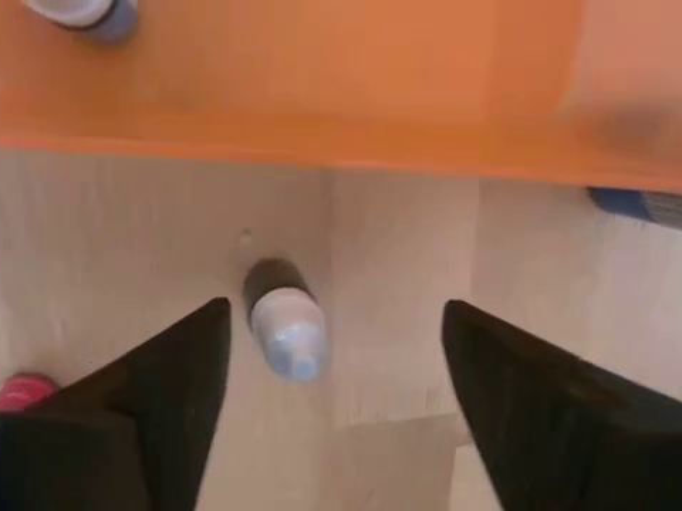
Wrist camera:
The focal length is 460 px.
The photo places point 314,385 at a depth of 15.1cm.
The photo places point 395,26 at a depth of 12.7cm.
The photo places the dark bottle near 279,320 at a depth of 10.3cm.
The photo places point 584,447 at a depth of 6.7cm.
The photo places point 367,464 at a depth of 16.5cm.
